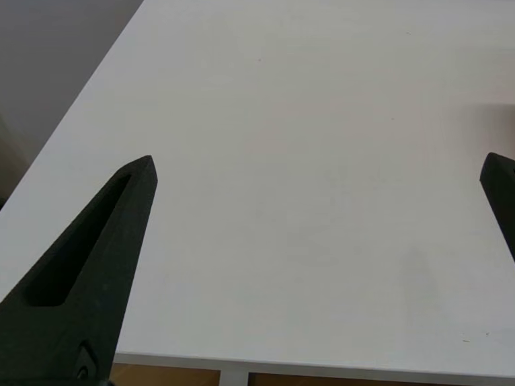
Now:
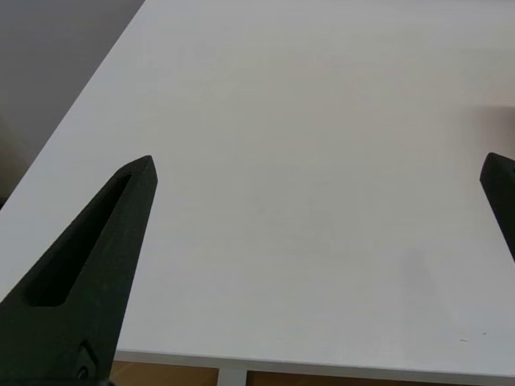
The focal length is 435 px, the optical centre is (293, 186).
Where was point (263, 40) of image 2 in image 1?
[262, 39]
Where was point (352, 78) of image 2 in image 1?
[352, 76]
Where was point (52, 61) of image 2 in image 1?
[51, 61]
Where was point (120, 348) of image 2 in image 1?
[120, 349]
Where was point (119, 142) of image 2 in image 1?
[118, 143]
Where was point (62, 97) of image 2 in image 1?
[62, 97]
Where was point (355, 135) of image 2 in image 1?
[355, 134]
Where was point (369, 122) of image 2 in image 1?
[370, 121]
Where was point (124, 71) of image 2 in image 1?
[123, 71]
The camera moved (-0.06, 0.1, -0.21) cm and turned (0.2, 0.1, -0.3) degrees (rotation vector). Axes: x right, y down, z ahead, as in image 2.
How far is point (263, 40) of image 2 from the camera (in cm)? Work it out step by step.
Match in image 1: (262, 39)
Lens distortion: small
Corrected for the turn = (262, 39) rotated by (-0.2, -0.1, 0.3) degrees = (262, 41)
Shift in x = 262 - 263 = -1 px, too small to triangulate
Depth ≈ 55.5 cm
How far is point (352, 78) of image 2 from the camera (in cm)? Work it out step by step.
Match in image 1: (352, 76)
Lens distortion: small
Corrected for the turn = (352, 76) rotated by (-0.2, -0.1, 0.3) degrees = (352, 78)
Shift in x = 352 - 352 = 0 px, too small to triangulate
Depth ≈ 50.4 cm
